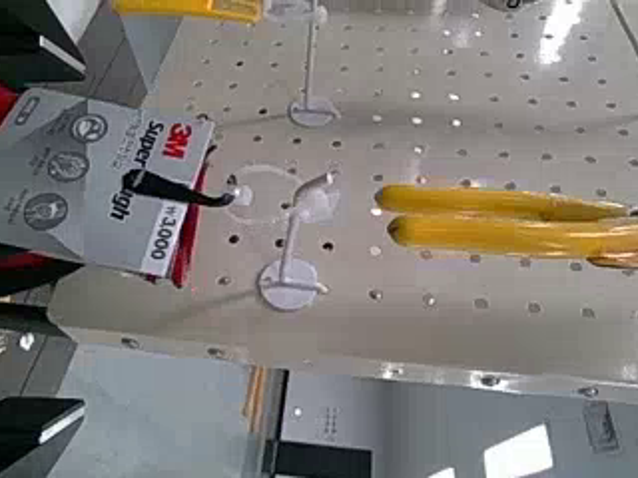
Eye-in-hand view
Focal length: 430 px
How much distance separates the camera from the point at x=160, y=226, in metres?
0.155 m

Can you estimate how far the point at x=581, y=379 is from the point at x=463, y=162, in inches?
5.9 in

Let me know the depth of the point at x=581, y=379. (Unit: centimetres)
22.2 cm

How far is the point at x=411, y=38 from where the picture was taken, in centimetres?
37.8 cm

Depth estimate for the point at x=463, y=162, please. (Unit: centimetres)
29.9 cm

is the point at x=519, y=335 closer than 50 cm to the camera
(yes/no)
Yes

